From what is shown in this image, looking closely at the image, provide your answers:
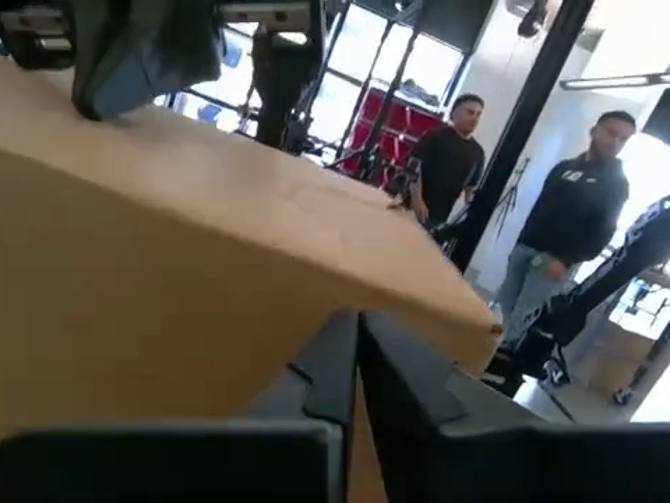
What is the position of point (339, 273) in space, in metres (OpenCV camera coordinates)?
(0.001, 0.006, 0.120)

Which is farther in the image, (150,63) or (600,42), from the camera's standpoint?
(600,42)

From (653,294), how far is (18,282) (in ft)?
13.26

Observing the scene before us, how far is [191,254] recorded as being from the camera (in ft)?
0.38

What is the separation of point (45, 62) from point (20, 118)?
0.14 m

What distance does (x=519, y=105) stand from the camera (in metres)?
0.72

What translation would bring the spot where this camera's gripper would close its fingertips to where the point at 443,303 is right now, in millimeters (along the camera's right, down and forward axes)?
(23, -6, 15)

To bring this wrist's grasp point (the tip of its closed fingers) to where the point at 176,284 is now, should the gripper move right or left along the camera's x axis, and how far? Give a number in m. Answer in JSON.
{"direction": "left", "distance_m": 0.048}

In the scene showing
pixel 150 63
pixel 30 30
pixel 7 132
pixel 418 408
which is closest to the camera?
pixel 418 408

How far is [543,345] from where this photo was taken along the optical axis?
89.5 centimetres

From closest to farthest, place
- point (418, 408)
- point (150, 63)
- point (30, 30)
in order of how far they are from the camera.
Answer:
point (418, 408)
point (150, 63)
point (30, 30)

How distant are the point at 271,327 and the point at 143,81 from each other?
5.55 inches

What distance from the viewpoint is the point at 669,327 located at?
3.24m

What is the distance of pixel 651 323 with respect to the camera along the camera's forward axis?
10.800 ft

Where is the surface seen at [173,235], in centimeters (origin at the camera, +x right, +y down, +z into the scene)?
(-4.1, -0.4, 11.4)

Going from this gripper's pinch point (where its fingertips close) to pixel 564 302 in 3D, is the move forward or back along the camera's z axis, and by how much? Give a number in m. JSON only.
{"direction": "forward", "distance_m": 0.755}

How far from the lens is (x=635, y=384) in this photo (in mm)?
3135

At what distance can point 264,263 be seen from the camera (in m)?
0.12

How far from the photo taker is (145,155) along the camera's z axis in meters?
0.15

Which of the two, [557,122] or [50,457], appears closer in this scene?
[50,457]

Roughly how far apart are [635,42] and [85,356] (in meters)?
5.15

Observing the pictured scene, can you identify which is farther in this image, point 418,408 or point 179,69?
point 179,69

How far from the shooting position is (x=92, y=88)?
7.01 inches

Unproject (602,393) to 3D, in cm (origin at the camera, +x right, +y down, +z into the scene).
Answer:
(179.4, 95.4, 306.0)

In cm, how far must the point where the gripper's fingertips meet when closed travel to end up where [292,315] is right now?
2.1

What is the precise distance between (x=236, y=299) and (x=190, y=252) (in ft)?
0.06

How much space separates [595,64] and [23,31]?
16.521 ft
